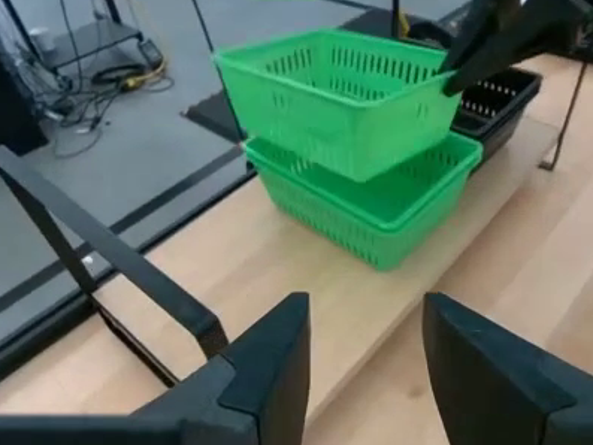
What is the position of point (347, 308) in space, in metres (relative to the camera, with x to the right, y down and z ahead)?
(0.037, 0.061, 0.343)

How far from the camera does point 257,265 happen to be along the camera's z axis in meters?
0.38

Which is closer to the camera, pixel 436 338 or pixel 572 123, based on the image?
pixel 436 338

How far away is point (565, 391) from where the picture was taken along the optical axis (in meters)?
0.06

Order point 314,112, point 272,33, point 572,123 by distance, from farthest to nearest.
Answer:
point 272,33 > point 572,123 > point 314,112

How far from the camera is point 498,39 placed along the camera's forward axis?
11.13 inches

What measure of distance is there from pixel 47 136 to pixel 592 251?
2598 millimetres

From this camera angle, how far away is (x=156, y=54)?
9.807ft

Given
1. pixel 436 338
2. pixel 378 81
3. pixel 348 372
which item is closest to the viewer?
pixel 436 338

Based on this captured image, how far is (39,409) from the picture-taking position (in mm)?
370

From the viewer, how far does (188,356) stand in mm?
331

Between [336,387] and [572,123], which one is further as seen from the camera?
[572,123]

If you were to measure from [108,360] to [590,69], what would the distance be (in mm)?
676

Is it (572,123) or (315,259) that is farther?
(572,123)

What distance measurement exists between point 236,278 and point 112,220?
1727mm

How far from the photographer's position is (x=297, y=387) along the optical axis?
0.281 ft

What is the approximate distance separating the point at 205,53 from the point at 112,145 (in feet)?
3.35

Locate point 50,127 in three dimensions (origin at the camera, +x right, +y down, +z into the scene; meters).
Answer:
(-1.271, -0.490, 2.571)

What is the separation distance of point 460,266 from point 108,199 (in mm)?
1900

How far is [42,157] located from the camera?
7.756 ft

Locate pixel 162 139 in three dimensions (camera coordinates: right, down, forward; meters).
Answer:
(-0.640, -0.396, 2.364)

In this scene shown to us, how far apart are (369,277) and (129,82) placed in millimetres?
2761

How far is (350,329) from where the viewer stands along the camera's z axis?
33.0 cm
